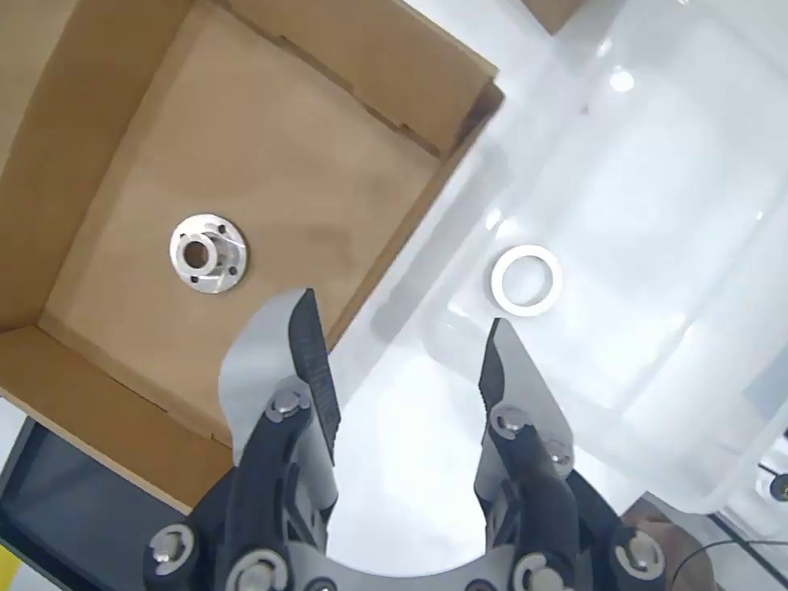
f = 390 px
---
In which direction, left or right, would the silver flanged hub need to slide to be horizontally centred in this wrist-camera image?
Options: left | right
right
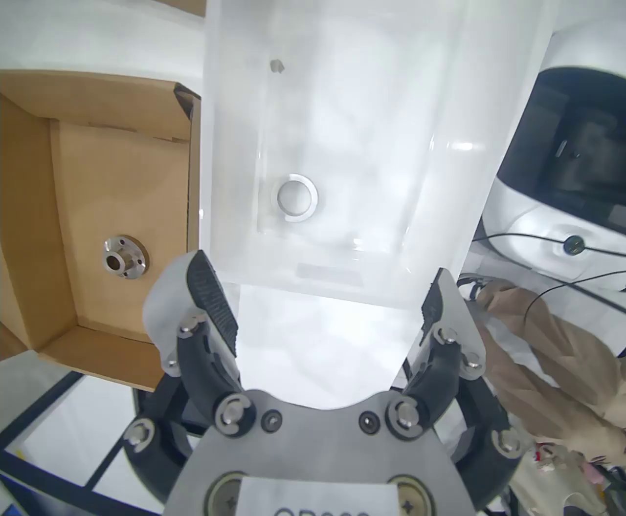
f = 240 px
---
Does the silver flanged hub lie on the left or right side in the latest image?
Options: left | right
left
